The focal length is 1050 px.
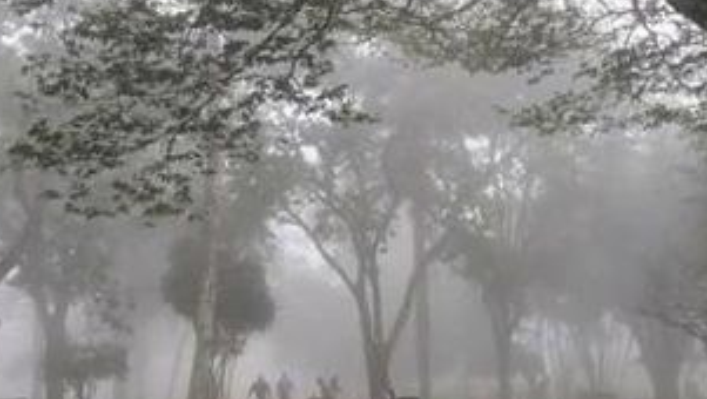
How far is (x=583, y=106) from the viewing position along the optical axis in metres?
12.5

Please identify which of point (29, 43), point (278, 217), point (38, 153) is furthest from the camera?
point (278, 217)

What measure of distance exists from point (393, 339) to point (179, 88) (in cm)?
2317

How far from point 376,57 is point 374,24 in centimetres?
2160

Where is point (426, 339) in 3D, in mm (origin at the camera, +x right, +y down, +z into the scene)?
(2740, 5262, 39124)

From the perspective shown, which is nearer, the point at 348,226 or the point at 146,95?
the point at 146,95

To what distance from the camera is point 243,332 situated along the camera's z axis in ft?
106

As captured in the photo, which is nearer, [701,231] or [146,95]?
[146,95]

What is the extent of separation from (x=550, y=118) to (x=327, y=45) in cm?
421

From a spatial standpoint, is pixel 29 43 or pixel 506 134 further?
pixel 506 134

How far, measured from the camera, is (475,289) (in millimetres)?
47799

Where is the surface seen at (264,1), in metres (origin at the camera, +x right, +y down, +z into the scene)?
(-0.77, -1.70, 9.07)

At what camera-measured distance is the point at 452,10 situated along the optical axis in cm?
1177

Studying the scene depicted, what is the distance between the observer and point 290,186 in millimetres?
31812

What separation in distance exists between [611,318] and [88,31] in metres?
45.8

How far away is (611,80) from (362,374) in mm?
60364

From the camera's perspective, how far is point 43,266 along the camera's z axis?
35573 millimetres

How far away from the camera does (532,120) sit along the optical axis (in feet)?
40.3

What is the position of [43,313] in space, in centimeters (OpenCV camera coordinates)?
(-1131, 416, 3800)

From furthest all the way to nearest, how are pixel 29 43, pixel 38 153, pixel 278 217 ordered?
1. pixel 278 217
2. pixel 29 43
3. pixel 38 153

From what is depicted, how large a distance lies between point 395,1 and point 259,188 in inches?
715

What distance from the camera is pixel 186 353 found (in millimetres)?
77726

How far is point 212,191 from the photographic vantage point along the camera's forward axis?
91.4ft
